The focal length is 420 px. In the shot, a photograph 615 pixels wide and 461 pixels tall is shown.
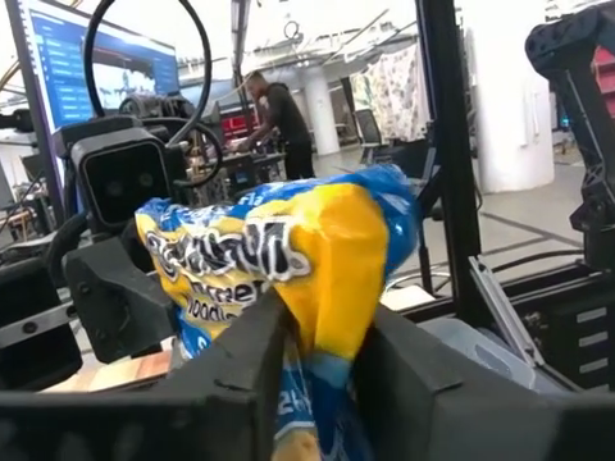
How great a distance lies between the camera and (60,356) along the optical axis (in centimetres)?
20.0

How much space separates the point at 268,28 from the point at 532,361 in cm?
520.8

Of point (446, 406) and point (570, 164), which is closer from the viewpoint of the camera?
point (446, 406)

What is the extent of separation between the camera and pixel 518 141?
13.113 ft

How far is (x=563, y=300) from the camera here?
0.61 metres

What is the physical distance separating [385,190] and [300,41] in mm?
5437

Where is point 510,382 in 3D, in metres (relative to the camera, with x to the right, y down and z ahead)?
(0.030, 0.022, 0.063)

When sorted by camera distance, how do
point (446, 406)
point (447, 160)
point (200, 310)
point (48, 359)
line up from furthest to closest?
point (447, 160), point (48, 359), point (200, 310), point (446, 406)

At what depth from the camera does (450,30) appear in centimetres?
49.6

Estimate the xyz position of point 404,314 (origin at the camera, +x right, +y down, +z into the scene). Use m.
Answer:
(0.021, 0.018, 0.092)

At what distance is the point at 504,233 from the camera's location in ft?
10.59

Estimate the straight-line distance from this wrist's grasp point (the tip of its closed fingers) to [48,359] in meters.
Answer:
0.16

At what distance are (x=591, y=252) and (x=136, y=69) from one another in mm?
1013

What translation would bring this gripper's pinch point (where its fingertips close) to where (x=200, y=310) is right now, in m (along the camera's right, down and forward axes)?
(-0.033, 0.004, 0.011)

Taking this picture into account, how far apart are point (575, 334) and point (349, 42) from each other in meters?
5.04

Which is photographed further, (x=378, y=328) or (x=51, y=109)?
(x=51, y=109)

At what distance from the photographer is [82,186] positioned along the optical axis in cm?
21.7

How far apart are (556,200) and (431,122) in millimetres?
3730

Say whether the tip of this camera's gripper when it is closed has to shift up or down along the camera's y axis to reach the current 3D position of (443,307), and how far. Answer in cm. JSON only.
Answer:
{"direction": "down", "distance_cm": 9.2}

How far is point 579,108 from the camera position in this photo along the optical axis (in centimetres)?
61.4

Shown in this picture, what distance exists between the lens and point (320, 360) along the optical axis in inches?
3.37

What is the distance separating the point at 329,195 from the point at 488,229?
356.0cm

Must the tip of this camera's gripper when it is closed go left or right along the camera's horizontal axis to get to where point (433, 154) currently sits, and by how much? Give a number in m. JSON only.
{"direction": "right", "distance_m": 0.158}

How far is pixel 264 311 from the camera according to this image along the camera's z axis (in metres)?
0.08

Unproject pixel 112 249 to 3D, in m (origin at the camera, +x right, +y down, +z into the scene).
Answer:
(-0.094, 0.009, 0.192)

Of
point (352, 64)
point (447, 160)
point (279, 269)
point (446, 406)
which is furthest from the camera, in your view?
point (352, 64)

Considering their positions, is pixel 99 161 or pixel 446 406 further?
pixel 99 161
